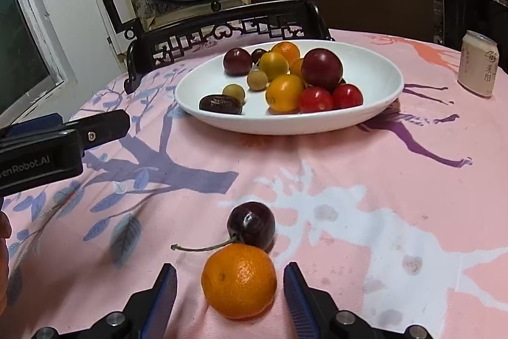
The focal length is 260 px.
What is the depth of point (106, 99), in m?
0.437
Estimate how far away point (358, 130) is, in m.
0.203
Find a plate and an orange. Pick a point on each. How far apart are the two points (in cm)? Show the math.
Plate: pixel (377, 77), depth ≈ 23.5 cm
Orange: pixel (238, 279), depth ≈ 11.4 cm
Offset in the image plane ≈ 24.4 cm
Depth offset = 23.5 - 11.4 = 12.1 cm
Total distance = √(offset in the image plane² + depth offset²) = √(24.4² + 12.1²) = 27.2 cm
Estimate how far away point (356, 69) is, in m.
0.267
